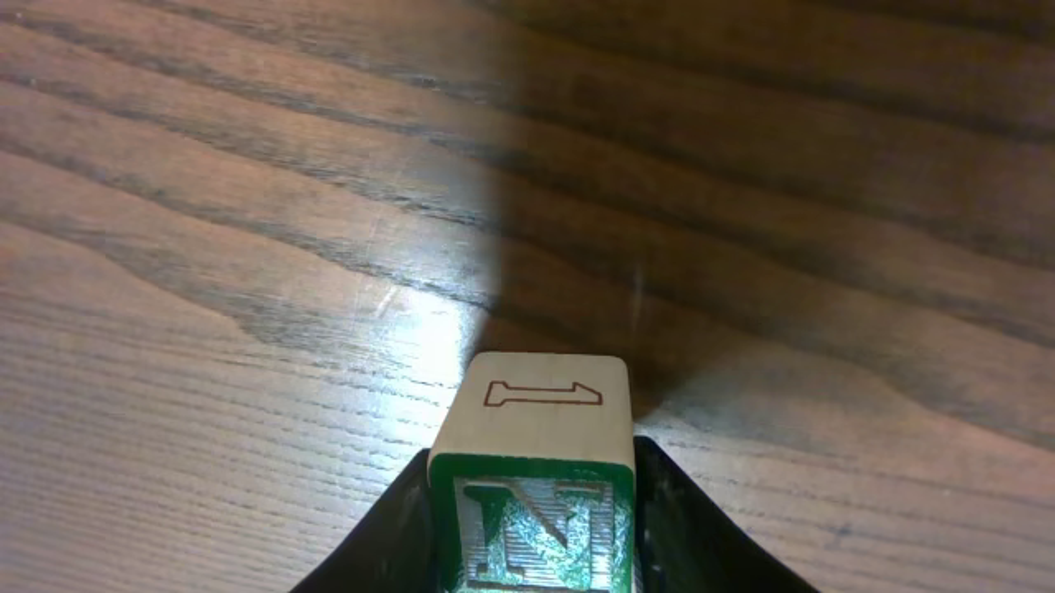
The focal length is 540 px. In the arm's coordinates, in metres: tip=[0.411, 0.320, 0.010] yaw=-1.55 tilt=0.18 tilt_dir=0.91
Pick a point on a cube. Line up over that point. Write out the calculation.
Cube: at (533, 450)
Spot straight below the gripper: (520, 490)
Error right in the image ~ 0.003 m
Error up in the image ~ 0.016 m
Image right, in the arm's axes = (cos(yaw), sin(yaw)) = (cos(-1.55), sin(-1.55)) = (0.021, -1.000)
Image up, in the arm's axes = (-sin(yaw), cos(yaw)) = (1.000, 0.021)
Move = error right * image right + error up * image up = 0.003 * (0.021, -1.000) + 0.016 * (1.000, 0.021) = (0.016, -0.003) m
Goal = tip + move = (0.411, 0.320) + (0.016, -0.003) = (0.427, 0.317) m
Length of the move = sqrt(0.016**2 + (-0.003)**2) = 0.016 m
Lined up before the move (within 0.02 m)? 0.016 < 0.02, so yes
